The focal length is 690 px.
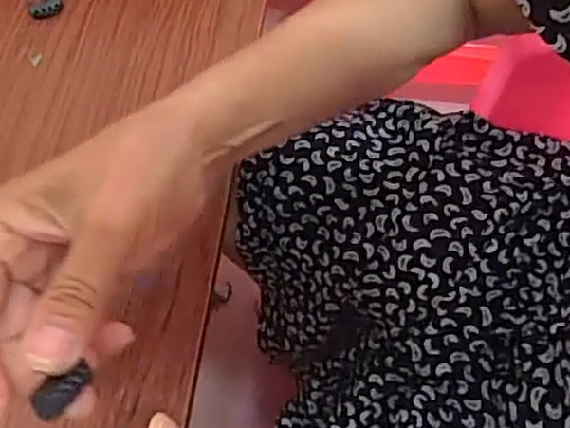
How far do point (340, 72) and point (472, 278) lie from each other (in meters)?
0.21

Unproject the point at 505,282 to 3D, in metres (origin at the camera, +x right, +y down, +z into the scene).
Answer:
(0.148, 0.044, 0.482)

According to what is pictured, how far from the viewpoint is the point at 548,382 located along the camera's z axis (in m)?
0.45

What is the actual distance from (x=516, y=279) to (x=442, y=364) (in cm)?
8.1

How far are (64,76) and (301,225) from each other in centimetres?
21.9

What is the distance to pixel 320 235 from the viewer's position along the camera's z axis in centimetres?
54.3

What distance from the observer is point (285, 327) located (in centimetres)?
61.0

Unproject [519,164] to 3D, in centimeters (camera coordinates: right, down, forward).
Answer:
(17.7, -3.9, 52.9)

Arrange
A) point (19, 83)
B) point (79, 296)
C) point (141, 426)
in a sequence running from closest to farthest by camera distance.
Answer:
point (79, 296) → point (141, 426) → point (19, 83)

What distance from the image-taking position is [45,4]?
1.420 ft

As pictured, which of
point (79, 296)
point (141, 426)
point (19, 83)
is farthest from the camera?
point (19, 83)

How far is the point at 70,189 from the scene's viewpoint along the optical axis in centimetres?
26.1

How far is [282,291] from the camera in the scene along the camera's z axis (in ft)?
1.98

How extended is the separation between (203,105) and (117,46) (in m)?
0.17

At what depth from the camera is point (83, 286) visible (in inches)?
9.84

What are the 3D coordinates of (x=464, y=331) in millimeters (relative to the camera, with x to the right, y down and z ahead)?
(124, 79, 498)

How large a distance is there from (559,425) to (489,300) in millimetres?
87

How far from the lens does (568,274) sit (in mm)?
443

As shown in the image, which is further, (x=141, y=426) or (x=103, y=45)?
(x=103, y=45)

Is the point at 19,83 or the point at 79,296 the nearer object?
the point at 79,296

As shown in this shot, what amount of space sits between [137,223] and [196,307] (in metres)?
0.11

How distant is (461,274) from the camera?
49.9 centimetres

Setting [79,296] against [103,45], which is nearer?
[79,296]
